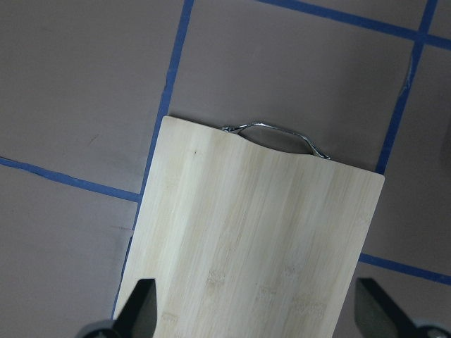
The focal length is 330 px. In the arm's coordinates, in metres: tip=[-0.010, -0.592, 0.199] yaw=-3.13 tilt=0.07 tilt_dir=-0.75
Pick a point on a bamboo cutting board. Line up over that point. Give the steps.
Bamboo cutting board: pixel (261, 232)
Spot straight below the gripper: (248, 212)
Error right in the image ~ 0.013 m
Error up in the image ~ -0.022 m
Image right, in the arm's axes = (cos(yaw), sin(yaw)) = (cos(-3.13), sin(-3.13)) = (-1.000, -0.012)
Image up, in the arm's axes = (-sin(yaw), cos(yaw)) = (0.012, -1.000)
Move = error right * image right + error up * image up = 0.013 * (-1.000, -0.012) + (-0.022) * (0.012, -1.000) = (-0.013, 0.022) m
Target = tip + move = (-0.010, -0.592) + (-0.013, 0.022) = (-0.023, -0.570) m
Length of the move = sqrt((-0.013)**2 + 0.022**2) = 0.026 m
Lined up to begin with (within 0.02 m)? 0.026 >= 0.02, so no
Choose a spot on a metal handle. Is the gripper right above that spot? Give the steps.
Metal handle: pixel (287, 131)
Spot straight below the gripper: (248, 212)
Error right in the image ~ 0.043 m
Error up in the image ~ 0.086 m
Image right, in the arm's axes = (cos(yaw), sin(yaw)) = (cos(-3.13), sin(-3.13)) = (-1.000, -0.012)
Image up, in the arm's axes = (-sin(yaw), cos(yaw)) = (0.012, -1.000)
Move = error right * image right + error up * image up = 0.043 * (-1.000, -0.012) + 0.086 * (0.012, -1.000) = (-0.042, -0.087) m
Target = tip + move = (-0.010, -0.592) + (-0.042, -0.087) = (-0.052, -0.679) m
Length of the move = sqrt((-0.042)**2 + (-0.087)**2) = 0.097 m
Lined up (within 0.02 m)? 0.097 >= 0.02, so no
